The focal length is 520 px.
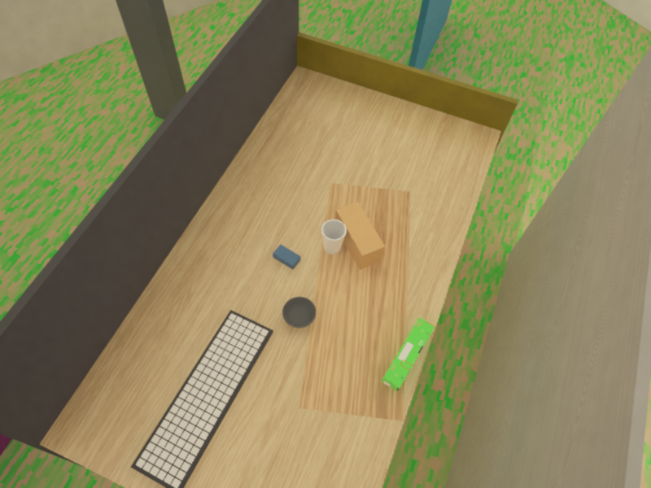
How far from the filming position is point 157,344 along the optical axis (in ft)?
4.38

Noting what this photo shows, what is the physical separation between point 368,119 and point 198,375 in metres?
1.01

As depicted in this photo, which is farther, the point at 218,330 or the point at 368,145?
the point at 368,145

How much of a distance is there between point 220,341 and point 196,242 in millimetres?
321

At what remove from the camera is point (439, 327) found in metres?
2.12

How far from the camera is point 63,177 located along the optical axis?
8.007 feet

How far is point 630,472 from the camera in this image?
719 millimetres

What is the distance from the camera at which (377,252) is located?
56.02 inches

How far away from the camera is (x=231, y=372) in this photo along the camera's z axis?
4.221ft

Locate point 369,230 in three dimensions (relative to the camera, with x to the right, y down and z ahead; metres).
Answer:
(0.121, -0.037, 1.439)

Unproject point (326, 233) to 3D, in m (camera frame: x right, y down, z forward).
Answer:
(0.003, -0.031, 1.471)

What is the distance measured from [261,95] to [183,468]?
1127mm

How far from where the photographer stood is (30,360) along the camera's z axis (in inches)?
41.72

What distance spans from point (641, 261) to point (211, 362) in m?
0.97

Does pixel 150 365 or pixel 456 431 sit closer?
pixel 150 365

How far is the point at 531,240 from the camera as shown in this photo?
194.4 centimetres

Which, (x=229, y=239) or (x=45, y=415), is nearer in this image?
(x=45, y=415)
